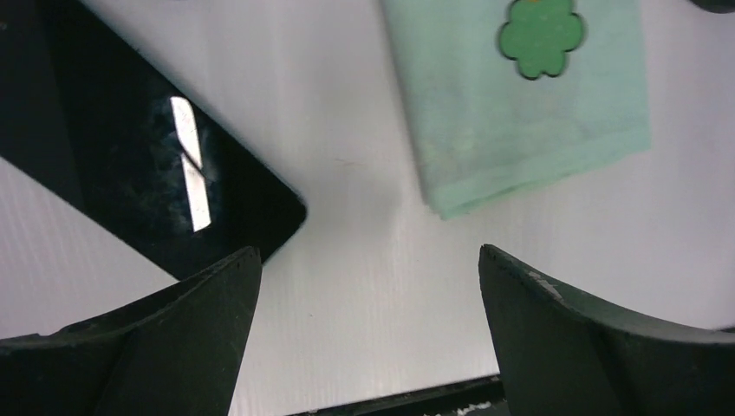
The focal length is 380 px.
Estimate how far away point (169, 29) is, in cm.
16.3
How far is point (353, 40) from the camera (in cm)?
18.1
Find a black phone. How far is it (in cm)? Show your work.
Position in the image: (131, 173)
Endpoints: (69, 204), (173, 86)
Size in pixels = √((173 - 69)² + (204 - 86)²) = 157 px
Actual size ≈ 7.0 cm
Depth = focal length × actual size / size in pixels = 380 × 7.0 / 157 = 16.9 cm
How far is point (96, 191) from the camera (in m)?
0.165
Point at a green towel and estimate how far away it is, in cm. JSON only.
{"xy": [520, 113], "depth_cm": 20.0}
